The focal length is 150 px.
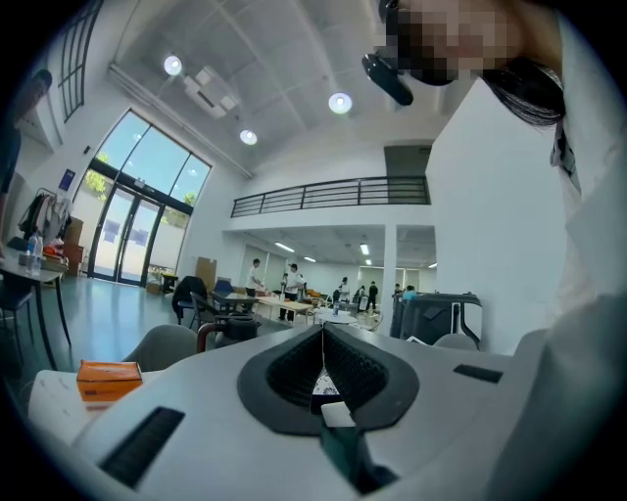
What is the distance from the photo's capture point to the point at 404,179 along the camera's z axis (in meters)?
3.041

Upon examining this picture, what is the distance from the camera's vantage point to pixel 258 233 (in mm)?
4688

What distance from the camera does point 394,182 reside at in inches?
122.55

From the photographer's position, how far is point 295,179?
4104 millimetres

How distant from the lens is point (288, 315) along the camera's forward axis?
3.618 m

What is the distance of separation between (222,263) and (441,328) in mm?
5584

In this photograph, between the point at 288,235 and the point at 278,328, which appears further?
the point at 288,235

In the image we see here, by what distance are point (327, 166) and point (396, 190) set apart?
196.3 centimetres

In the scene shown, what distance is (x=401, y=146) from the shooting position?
10.722 feet

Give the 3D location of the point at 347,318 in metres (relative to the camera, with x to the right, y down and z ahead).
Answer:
(0.365, 0.879, 1.793)

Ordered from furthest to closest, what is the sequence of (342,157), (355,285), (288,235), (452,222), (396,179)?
(355,285), (288,235), (342,157), (396,179), (452,222)

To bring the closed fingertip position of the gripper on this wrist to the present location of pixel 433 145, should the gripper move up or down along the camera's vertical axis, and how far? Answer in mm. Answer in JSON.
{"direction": "up", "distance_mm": 2126}

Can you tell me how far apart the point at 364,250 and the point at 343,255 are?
1.006 meters

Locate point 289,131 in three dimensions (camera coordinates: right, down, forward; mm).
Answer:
(-972, -3945, 4083)

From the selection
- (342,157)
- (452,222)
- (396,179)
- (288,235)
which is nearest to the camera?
(452,222)

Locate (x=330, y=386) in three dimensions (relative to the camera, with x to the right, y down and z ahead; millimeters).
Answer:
(67, 783, 675)

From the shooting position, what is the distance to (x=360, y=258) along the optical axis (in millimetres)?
5336

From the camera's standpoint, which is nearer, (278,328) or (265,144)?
(278,328)

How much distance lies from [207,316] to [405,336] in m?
2.321

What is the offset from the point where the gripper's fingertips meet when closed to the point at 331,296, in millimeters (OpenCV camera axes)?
(478, 1726, 5384)

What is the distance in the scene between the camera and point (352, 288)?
5404mm

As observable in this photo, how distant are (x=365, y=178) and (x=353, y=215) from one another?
43.44 inches

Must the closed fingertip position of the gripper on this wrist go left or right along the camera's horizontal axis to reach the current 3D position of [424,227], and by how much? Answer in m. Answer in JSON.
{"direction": "right", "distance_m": 2.162}

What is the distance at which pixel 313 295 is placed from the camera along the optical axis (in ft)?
18.345

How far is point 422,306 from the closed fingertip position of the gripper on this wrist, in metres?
1.335

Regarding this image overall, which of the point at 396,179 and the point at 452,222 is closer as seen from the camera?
the point at 452,222

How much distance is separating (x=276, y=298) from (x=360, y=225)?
271.3cm
